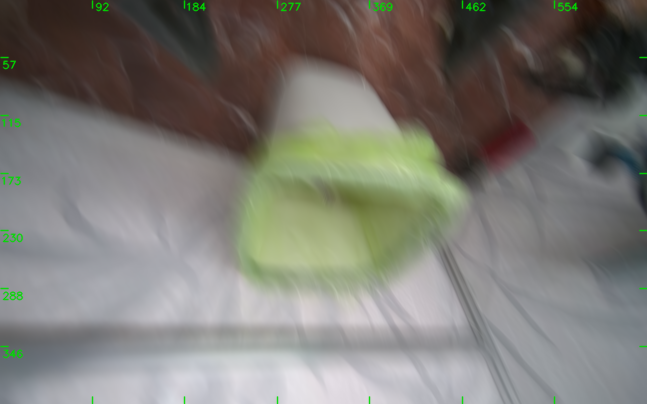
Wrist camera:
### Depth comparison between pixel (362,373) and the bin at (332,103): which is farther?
pixel (362,373)

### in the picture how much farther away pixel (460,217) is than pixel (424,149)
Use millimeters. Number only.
563

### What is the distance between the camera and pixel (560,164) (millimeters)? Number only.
606

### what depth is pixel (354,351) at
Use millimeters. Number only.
435

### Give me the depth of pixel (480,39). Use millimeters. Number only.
71

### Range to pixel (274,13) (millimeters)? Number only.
359

